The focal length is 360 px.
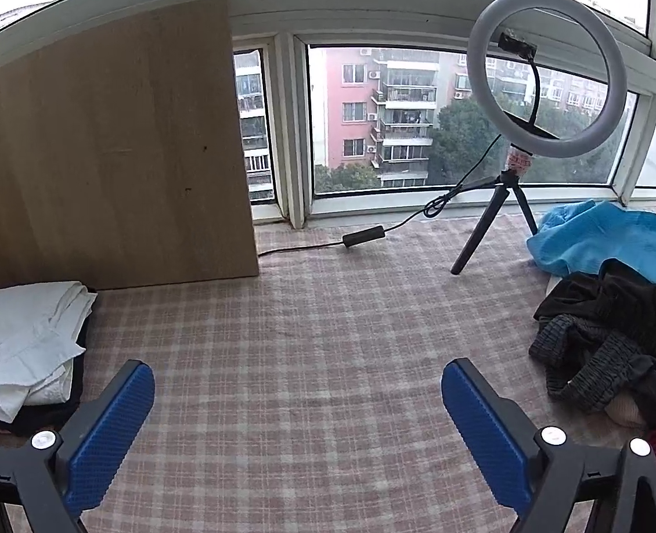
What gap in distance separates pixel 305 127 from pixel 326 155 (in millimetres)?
95

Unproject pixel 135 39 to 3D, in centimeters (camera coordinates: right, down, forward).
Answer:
(-24.0, -29.0, 33.8)

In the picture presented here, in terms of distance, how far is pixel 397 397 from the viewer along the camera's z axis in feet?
1.300

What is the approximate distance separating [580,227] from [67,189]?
840 millimetres

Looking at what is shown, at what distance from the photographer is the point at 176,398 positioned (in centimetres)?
38.6

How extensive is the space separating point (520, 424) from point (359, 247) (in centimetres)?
52.4

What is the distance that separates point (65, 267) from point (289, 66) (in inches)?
19.10

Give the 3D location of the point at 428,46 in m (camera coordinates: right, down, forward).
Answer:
(0.165, -0.344, 0.469)

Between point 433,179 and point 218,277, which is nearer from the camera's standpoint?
point 218,277

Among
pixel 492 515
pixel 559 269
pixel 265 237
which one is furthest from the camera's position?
pixel 265 237

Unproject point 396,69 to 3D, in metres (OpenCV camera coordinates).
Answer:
(0.119, -0.325, 0.523)

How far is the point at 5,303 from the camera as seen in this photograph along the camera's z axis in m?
0.370

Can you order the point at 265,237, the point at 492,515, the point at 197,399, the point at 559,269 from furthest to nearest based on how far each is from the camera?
1. the point at 265,237
2. the point at 559,269
3. the point at 197,399
4. the point at 492,515

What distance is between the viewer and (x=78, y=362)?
369 millimetres

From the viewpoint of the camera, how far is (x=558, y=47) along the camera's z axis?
42.8 cm

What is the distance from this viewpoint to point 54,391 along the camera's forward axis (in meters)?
0.308

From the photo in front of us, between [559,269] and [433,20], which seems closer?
[433,20]

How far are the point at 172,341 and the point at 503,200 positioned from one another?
0.537 meters

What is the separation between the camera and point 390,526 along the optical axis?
28.4 centimetres

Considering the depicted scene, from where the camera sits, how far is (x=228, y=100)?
0.407 metres

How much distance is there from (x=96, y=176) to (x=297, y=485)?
0.478 meters

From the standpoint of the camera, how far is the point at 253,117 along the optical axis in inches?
21.32

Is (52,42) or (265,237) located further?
(265,237)
